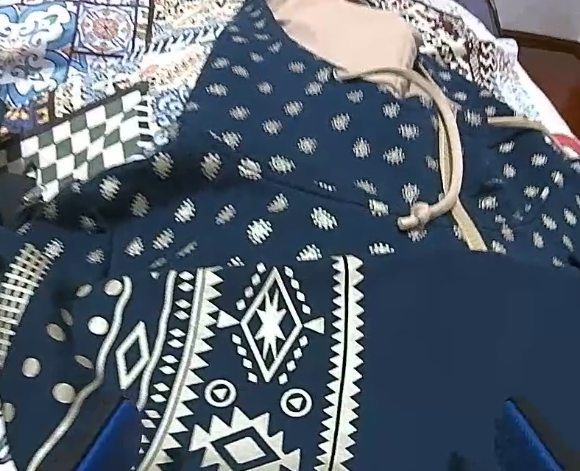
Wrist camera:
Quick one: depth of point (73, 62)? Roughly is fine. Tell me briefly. Looks like 403 mm.
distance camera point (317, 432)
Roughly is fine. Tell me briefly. 153 mm, roughly.
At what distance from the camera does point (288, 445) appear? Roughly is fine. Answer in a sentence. Point (288, 445) sits about 149 mm away.
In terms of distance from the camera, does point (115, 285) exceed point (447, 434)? yes
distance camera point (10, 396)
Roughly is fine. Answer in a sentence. Point (10, 396) sits about 140 mm away.
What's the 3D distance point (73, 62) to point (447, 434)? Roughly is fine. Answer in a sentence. It's about 455 mm.
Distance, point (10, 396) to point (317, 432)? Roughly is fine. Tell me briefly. Straight line: 118 mm.
